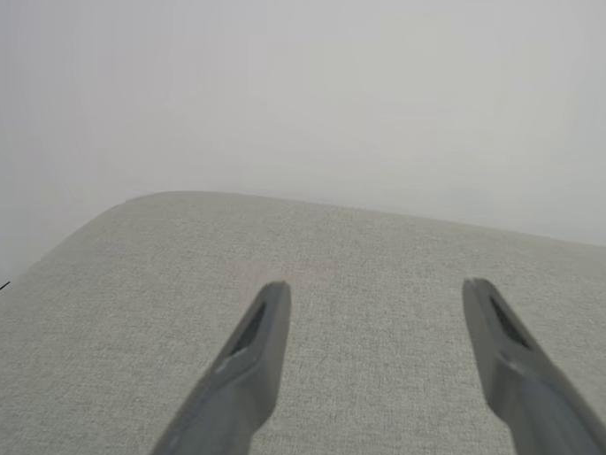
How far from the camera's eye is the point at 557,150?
504 mm

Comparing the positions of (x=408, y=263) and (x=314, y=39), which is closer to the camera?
(x=408, y=263)

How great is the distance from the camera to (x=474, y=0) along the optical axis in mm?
447

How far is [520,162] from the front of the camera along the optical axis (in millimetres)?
520

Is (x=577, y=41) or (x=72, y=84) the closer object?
(x=577, y=41)

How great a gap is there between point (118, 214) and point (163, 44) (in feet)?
0.715

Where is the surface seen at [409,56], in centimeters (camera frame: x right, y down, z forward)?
(12.1, -19.9, 48.8)

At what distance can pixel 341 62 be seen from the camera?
506 mm

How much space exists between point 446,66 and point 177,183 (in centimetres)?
37.4

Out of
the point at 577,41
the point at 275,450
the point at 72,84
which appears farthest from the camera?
the point at 72,84

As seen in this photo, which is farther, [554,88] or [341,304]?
[554,88]

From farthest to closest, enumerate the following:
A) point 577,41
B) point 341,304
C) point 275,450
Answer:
1. point 577,41
2. point 341,304
3. point 275,450

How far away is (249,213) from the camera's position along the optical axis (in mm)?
434

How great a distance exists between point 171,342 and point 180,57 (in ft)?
1.214

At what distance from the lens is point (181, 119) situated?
0.567 m

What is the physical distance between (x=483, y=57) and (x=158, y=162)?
1.393 ft

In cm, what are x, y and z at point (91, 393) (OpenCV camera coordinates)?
(-11.3, 9.0, 25.4)

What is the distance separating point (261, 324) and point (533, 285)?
0.991ft

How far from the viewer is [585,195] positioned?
52.3 centimetres

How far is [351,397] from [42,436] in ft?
0.509

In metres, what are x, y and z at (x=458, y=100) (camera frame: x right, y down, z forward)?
(0.186, -0.154, 0.500)

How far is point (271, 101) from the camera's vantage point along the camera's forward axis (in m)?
0.541

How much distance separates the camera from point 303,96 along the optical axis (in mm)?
533
